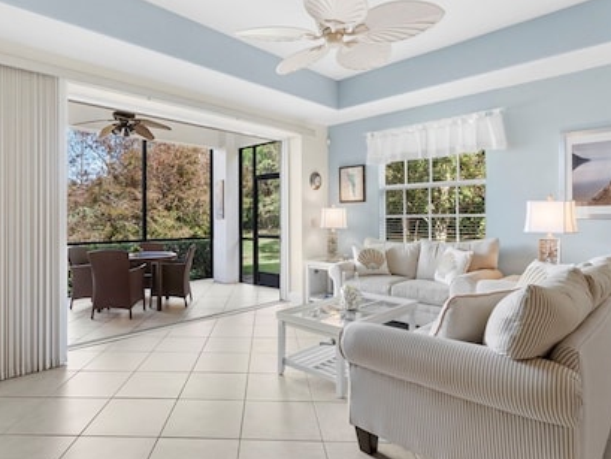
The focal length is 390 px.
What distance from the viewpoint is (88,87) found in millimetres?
3094

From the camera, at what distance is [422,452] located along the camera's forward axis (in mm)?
1834

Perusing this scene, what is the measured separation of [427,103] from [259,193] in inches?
125

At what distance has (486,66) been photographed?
3.87m

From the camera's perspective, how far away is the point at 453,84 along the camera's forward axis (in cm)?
416

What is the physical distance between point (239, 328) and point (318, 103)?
2.73 metres

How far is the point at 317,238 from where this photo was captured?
564cm

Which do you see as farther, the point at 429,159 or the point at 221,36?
the point at 429,159

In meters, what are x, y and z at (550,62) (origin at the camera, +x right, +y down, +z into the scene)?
(2.06, -1.44, 3.69)

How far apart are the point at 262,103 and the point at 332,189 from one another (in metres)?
1.76

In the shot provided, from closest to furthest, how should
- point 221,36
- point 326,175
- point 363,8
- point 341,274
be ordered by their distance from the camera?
point 363,8, point 221,36, point 341,274, point 326,175

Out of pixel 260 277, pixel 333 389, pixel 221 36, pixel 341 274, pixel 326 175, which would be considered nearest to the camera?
pixel 333 389

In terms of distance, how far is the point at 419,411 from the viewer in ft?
6.02

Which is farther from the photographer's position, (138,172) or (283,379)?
(138,172)

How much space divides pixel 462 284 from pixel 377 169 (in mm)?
2180

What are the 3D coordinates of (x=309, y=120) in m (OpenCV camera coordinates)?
(0.03, -1.50, 5.42)

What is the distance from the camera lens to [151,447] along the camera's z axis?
6.36ft

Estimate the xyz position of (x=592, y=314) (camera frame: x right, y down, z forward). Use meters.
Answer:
(1.28, 0.38, 2.02)

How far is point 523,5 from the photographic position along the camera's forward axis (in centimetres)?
337

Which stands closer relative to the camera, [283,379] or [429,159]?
[283,379]

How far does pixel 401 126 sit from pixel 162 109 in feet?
9.46

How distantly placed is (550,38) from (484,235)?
6.46 feet

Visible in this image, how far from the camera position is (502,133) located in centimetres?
431
